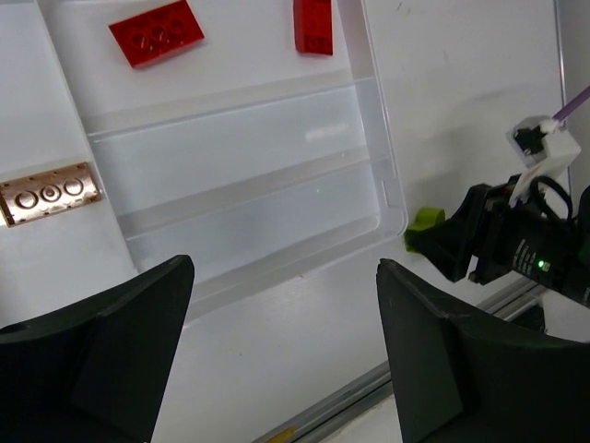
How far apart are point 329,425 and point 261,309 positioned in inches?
6.79

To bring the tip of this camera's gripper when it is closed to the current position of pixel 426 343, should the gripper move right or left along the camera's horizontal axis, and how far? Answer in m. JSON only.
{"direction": "right", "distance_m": 0.039}

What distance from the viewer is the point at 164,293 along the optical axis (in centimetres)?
11.9

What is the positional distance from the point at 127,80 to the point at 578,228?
35.6 centimetres

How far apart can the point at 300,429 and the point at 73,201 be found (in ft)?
1.083

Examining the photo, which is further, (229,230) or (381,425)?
(381,425)

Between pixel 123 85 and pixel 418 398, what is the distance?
0.301m

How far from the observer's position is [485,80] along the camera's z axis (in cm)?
47.5

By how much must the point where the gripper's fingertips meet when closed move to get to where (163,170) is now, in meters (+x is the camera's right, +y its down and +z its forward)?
(-0.106, -0.063, 0.158)

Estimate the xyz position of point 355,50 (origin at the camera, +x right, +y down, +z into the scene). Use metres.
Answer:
(0.061, -0.177, 0.365)

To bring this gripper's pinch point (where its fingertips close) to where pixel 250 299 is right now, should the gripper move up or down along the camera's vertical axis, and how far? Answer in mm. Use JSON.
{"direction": "down", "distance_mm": 57}

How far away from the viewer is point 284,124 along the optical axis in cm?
35.1

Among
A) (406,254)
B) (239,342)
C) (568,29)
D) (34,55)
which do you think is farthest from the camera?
(568,29)

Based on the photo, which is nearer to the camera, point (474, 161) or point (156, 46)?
point (156, 46)

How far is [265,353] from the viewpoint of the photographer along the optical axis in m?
0.372

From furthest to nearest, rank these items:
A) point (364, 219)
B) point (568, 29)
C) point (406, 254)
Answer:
point (568, 29) > point (406, 254) > point (364, 219)

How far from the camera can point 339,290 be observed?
0.405 meters

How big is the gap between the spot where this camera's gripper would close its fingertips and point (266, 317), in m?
0.234

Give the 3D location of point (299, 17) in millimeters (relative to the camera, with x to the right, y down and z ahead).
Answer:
(4, -193, 336)

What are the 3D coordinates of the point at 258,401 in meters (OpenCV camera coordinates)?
(-0.038, 0.184, 0.375)

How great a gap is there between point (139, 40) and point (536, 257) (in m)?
0.366

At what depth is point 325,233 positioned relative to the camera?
0.385 meters

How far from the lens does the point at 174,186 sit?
31.3cm

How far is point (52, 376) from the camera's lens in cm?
6.5

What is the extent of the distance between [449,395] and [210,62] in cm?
31.6

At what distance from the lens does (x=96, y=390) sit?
8.0cm

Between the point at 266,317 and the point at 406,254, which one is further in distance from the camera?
the point at 406,254
